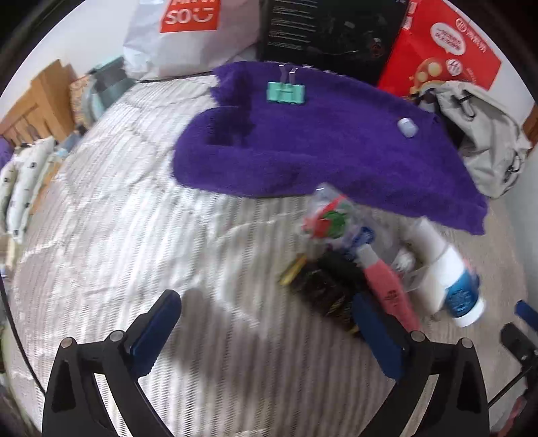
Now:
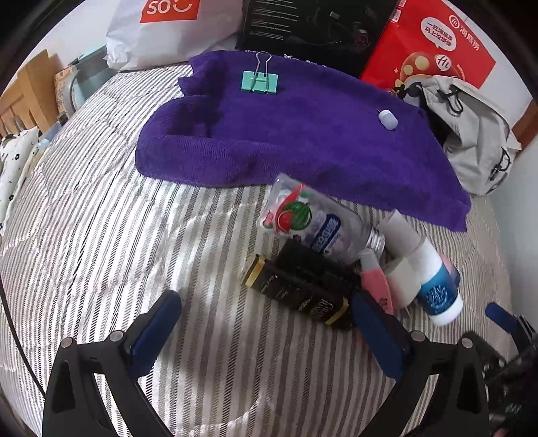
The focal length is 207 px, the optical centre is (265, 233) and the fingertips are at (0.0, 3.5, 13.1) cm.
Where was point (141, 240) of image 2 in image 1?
[182, 248]
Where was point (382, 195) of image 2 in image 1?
[408, 202]
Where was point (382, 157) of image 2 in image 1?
[403, 164]
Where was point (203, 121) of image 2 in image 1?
[239, 132]
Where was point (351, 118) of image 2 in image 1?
[373, 126]
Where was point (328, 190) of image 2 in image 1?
[359, 198]
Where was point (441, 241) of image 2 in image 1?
[462, 245]
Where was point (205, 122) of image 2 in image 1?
[241, 133]
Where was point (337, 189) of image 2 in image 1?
[369, 197]
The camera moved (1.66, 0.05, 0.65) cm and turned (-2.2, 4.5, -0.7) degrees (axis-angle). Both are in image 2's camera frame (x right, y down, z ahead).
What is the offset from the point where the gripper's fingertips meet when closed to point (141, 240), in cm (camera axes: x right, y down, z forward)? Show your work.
In image 1: (182, 248)
Lens distortion: too large to triangulate
Estimated depth: about 12.2 cm
Right of the camera: about -8.4 cm
Down from the camera: about 0.4 cm
Offset = (right, down, depth) - fingertips = (-8.4, 0.4, 12.2) - (0.0, 3.5, 13.1) = (-8.4, -3.1, -0.9) cm
Between the fingers? no
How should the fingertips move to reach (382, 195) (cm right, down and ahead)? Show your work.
In image 1: (408, 202)
Lens distortion: too large to triangulate
Estimated depth: about 14.6 cm
Right of the camera: about 9.4 cm
Down from the camera: about -3.1 cm
Offset = (right, down, depth) - fingertips = (9.4, -3.1, 14.6) - (0.0, 3.5, 13.1) = (9.4, -6.6, 1.5) cm
Between the fingers? no
